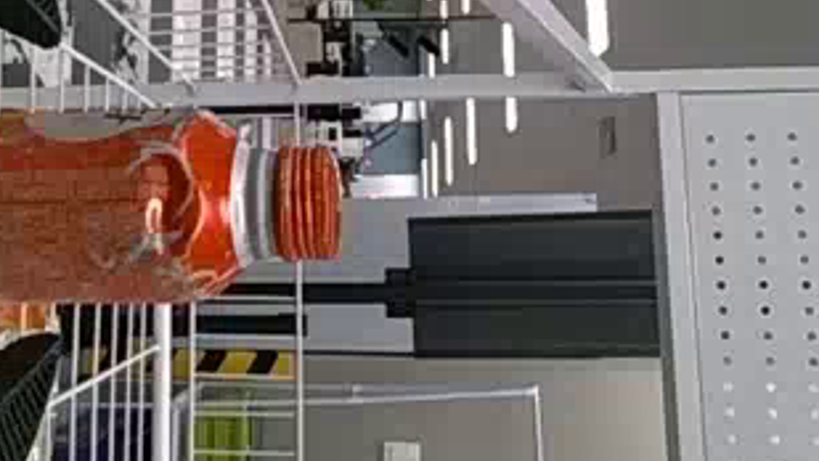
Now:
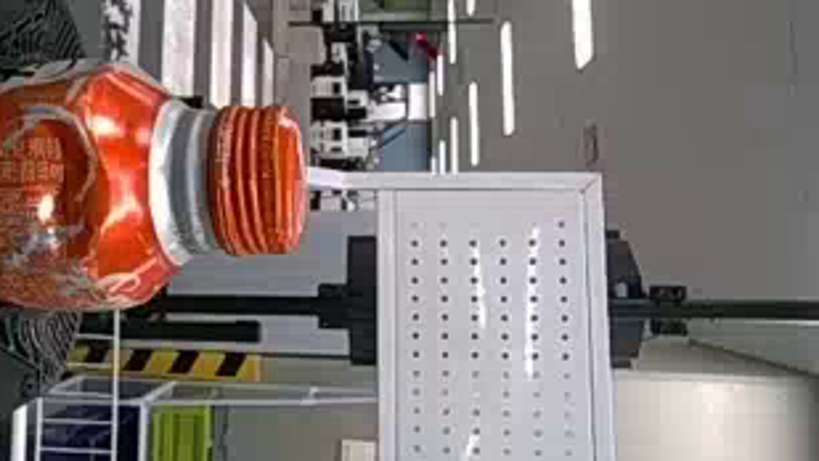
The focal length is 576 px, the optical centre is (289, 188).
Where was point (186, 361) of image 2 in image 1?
[215, 360]
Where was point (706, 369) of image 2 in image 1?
hidden
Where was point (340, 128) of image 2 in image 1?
[335, 128]
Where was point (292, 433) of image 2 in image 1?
[331, 435]
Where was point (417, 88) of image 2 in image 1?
[410, 90]
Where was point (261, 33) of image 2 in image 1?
[261, 30]
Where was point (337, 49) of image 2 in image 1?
[332, 48]
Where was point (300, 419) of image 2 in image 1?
[342, 419]
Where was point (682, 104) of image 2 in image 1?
hidden
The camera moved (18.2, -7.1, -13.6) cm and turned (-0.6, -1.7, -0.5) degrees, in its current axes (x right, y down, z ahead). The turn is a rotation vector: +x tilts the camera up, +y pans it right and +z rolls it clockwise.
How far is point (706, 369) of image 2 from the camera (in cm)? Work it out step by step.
In image 1: hidden, so can't triangulate
Depth ≈ 200.1 cm
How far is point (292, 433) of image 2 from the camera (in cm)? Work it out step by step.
In image 1: (331, 435)
Lens distortion: small
Corrected for the turn = (331, 435) rotated by (0.6, 1.7, 0.5) degrees = (346, 429)
Parallax in x = 346 - 292 = 54 px
Pixels from centre = 346 - 289 = 57 px
Depth = (focal length × move right - pixels from centre × move ahead) / parallax = (576 × 18.2 - 57 × (-13.6)) / 54 = (10483.2 - (-775.2)) / 54 = 11258.4 / 54 = 208.5 cm
